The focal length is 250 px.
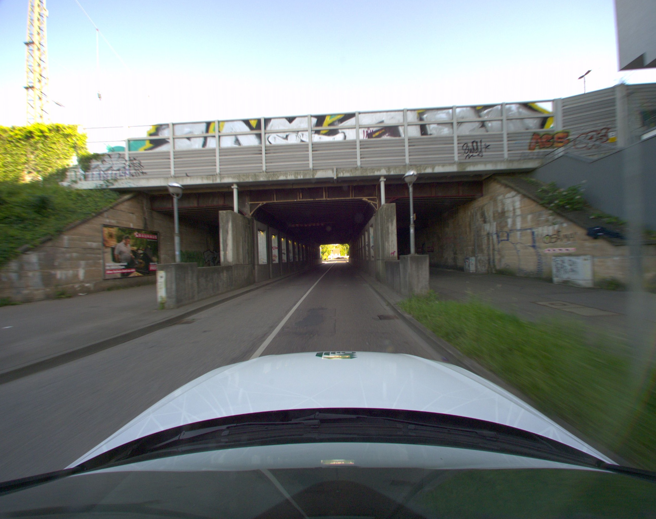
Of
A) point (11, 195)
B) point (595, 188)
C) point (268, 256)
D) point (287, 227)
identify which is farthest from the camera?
point (287, 227)

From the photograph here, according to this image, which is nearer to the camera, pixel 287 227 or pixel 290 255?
pixel 287 227

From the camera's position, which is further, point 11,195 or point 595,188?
point 11,195

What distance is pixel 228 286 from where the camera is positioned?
36.6ft

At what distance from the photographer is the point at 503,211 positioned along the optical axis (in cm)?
1260

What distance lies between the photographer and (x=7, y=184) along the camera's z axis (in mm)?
11395

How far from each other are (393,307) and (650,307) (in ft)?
17.7

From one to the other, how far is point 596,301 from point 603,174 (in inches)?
233

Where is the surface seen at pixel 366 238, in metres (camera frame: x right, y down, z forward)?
(2.75, -1.56, 20.12)

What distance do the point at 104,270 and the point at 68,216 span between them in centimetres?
271

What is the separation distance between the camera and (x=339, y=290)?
37.1ft

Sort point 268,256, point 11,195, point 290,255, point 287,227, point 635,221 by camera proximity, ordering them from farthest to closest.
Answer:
1. point 290,255
2. point 287,227
3. point 268,256
4. point 11,195
5. point 635,221

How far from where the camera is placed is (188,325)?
20.8 feet

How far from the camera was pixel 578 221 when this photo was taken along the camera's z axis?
338 inches

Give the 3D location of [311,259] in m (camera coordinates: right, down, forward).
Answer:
(-3.68, 0.24, 42.01)

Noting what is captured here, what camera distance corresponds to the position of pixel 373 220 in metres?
15.0

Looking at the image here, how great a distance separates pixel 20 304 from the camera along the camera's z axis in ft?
28.1

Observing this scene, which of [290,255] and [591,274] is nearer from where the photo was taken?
[591,274]

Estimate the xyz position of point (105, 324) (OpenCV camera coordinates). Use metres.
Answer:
(-5.64, 1.62, 6.10)

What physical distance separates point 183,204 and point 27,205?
606cm

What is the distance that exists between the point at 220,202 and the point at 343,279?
29.4 feet

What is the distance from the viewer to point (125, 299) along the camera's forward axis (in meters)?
9.58

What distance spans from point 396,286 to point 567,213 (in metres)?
6.80
